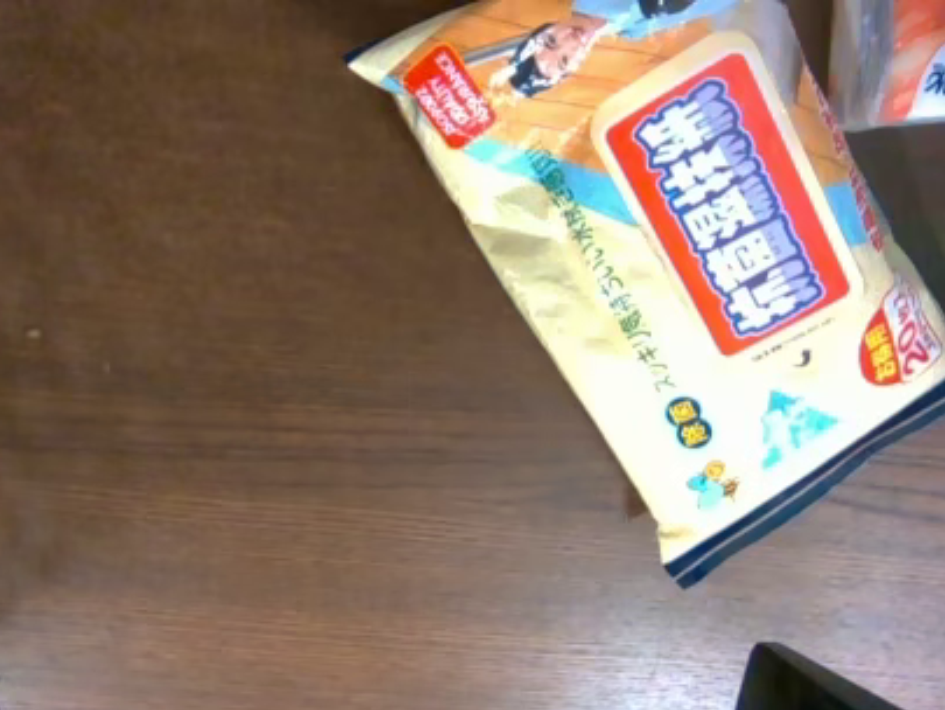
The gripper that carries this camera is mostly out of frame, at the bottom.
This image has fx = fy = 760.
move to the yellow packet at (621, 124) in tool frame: 0.08 metres right, 0.05 metres up, 0.18 metres forward
